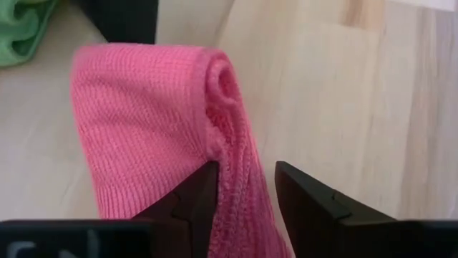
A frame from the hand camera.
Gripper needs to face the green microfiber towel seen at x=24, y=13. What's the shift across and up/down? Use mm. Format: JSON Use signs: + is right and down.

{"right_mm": -133, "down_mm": -73}

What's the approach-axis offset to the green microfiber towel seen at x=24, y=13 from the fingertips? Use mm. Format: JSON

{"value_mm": 59}

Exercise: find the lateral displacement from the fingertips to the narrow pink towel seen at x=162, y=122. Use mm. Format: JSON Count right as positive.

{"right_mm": -39}

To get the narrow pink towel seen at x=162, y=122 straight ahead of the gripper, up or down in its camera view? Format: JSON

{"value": "up"}

